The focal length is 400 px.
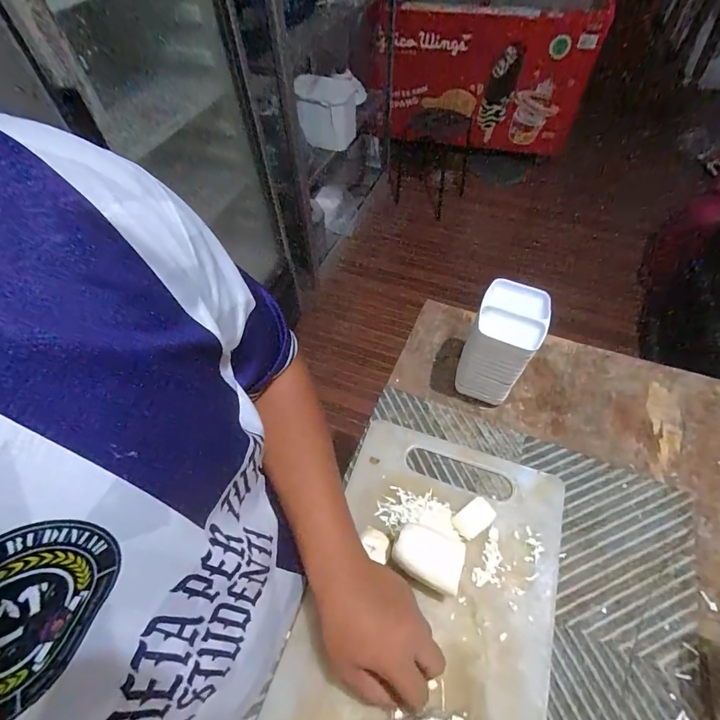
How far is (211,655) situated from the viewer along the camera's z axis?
0.270m

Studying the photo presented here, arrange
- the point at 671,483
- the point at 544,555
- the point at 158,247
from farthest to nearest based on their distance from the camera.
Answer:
the point at 671,483 → the point at 544,555 → the point at 158,247

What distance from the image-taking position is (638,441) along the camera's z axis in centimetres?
53.0

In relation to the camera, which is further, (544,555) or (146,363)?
(544,555)

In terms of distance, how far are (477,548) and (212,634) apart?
0.292 meters

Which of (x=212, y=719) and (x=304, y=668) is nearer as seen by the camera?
(x=212, y=719)

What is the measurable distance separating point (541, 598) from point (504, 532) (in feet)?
0.230

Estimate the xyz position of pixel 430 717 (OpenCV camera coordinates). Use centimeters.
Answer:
(6.5, 33.0, 36.5)

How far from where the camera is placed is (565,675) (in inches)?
15.19

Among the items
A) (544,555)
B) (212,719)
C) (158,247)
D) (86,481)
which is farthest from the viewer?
(544,555)

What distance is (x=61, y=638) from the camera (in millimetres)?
172

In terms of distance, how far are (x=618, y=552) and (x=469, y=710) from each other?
0.233 metres

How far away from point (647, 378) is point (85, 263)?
0.687 metres

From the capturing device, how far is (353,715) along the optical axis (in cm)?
36.8

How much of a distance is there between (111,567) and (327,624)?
243mm

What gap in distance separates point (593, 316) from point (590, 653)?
3.675 feet

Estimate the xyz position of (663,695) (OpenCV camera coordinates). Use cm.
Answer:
(28.8, 31.8, 37.6)

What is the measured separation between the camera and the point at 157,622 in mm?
225

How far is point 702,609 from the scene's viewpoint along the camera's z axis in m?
0.420

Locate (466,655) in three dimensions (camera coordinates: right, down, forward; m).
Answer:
(0.106, 0.293, 0.394)

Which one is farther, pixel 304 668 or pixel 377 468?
pixel 377 468

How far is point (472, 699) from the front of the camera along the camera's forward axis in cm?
37.4

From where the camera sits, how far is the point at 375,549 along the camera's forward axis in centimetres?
43.4
